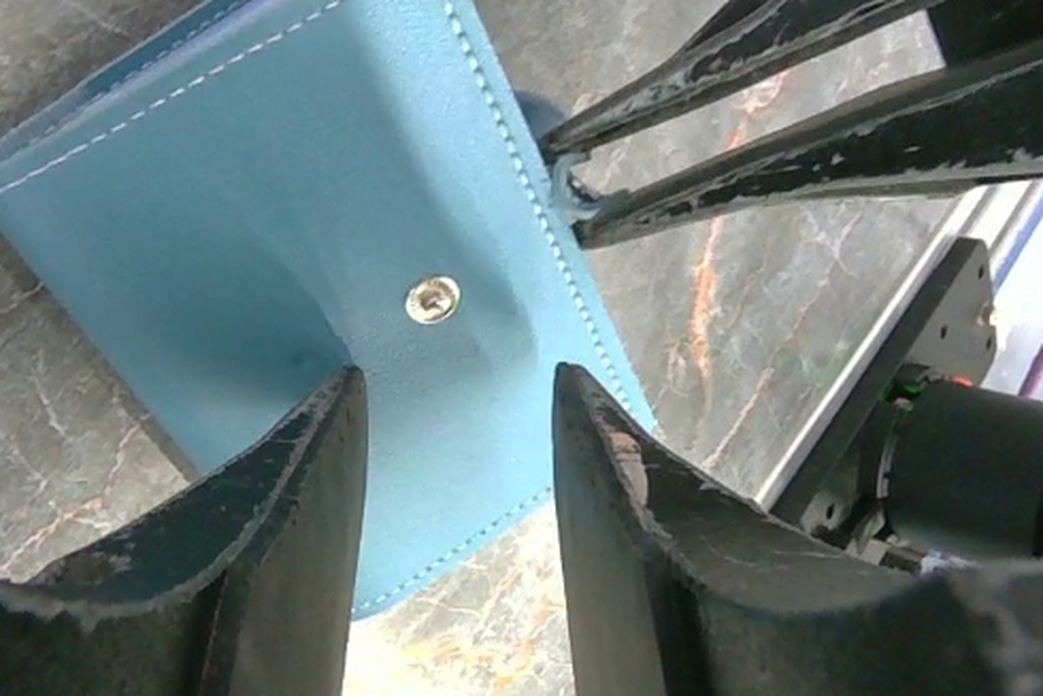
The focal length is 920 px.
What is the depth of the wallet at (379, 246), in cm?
14.5
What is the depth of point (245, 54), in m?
0.125
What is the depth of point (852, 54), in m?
0.305
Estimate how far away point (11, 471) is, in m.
0.143
